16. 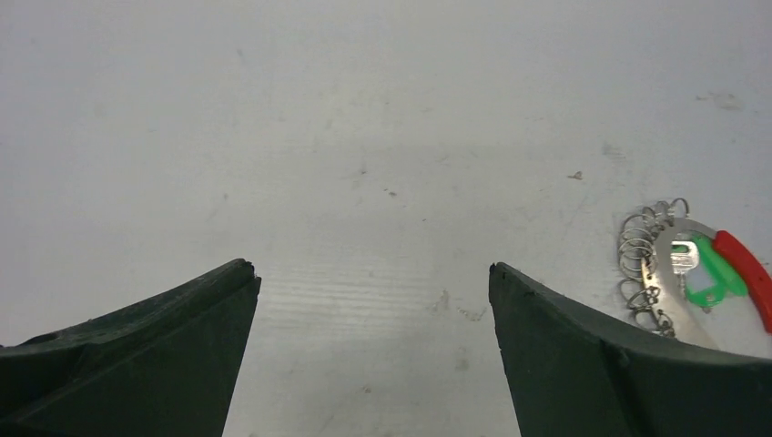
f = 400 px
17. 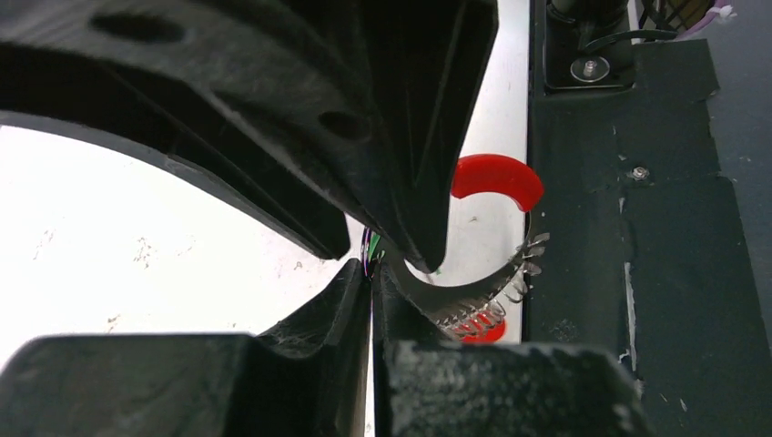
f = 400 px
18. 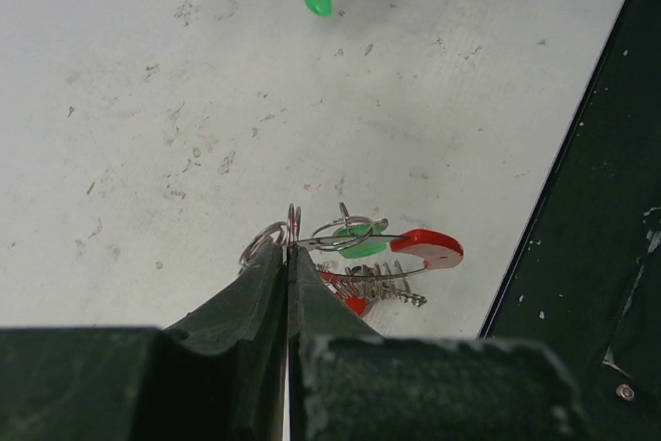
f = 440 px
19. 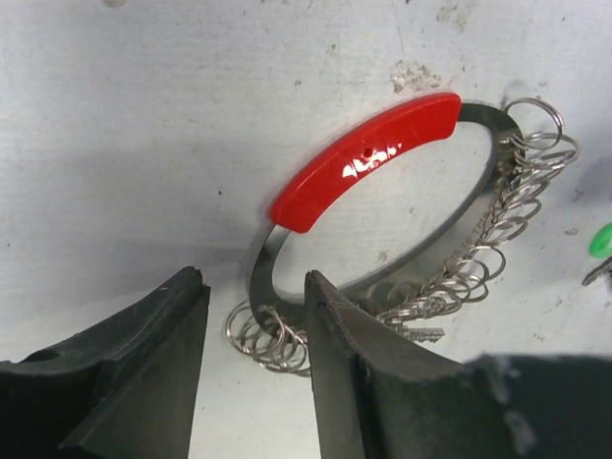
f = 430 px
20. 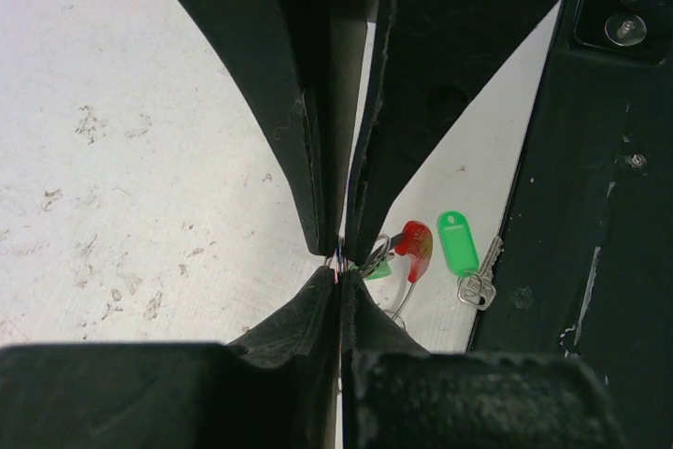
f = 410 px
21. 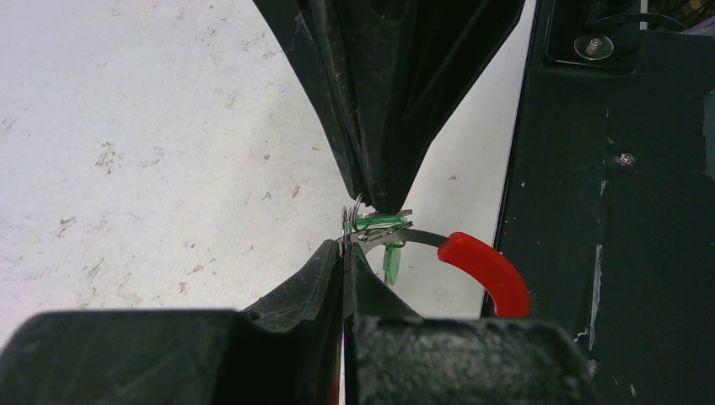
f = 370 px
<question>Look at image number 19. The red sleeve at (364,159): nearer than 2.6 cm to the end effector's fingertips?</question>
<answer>No</answer>
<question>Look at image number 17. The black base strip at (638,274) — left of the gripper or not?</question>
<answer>No</answer>
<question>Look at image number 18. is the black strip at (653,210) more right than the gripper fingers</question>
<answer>Yes</answer>
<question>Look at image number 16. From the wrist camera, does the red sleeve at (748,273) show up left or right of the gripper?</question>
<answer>That's right.</answer>
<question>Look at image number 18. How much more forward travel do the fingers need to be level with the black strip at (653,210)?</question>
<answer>Approximately 8.4 cm.</answer>
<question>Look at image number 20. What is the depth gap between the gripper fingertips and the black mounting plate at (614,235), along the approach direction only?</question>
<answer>9.6 cm or so.</answer>
